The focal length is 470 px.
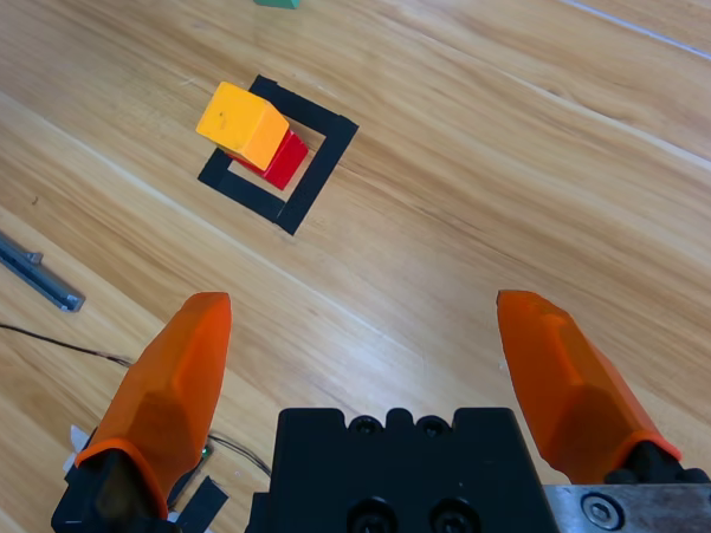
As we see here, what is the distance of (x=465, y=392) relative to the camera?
0.334m

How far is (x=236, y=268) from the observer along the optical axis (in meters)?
0.380

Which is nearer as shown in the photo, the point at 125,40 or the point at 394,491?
the point at 394,491

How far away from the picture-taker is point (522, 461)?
0.073 metres

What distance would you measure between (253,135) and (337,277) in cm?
12.3

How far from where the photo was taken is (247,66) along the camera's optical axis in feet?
1.308

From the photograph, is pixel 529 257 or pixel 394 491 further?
pixel 529 257

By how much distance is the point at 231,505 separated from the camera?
357mm

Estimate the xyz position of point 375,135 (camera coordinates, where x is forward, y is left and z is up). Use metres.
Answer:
(0.370, -0.016, 0.103)

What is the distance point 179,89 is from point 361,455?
16.36 inches

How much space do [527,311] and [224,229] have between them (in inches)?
12.02

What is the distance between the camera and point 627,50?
1.114 feet

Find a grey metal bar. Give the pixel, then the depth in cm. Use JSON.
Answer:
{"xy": [21, 264], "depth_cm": 40.4}

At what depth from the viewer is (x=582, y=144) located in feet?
1.111

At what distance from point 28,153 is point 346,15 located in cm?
32.2

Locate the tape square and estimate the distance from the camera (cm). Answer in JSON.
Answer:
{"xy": [320, 173], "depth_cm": 37.5}

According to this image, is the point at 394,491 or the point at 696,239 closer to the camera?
the point at 394,491

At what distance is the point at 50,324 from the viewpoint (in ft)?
1.338

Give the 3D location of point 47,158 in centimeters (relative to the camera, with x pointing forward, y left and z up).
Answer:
(42.9, 28.9, 10.1)
